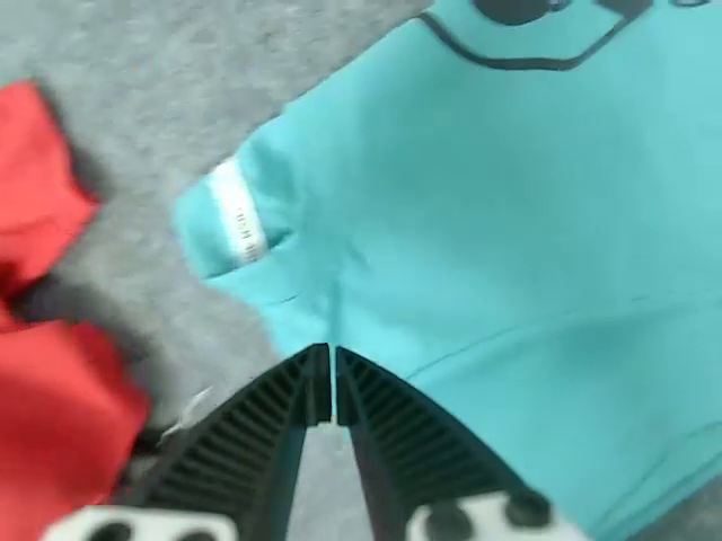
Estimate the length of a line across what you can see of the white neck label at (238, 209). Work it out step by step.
Physical size ≈ 1.4 cm
Opposite edges: (221, 215), (254, 204)
Size in the image = √((254 − 221)² + (215 − 204)²) = 35 px
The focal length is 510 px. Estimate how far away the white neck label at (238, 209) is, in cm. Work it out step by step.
Distance = focal length × physical size / size in the image = 510 × 1.4 / 35 = 20.4 cm
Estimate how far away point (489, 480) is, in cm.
8.3
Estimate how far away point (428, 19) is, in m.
0.201
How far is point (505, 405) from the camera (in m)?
0.201
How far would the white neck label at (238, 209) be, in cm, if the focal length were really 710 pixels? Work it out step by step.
Distance = focal length × physical size / size in the image = 710 × 1.4 / 35 = 28.4 cm
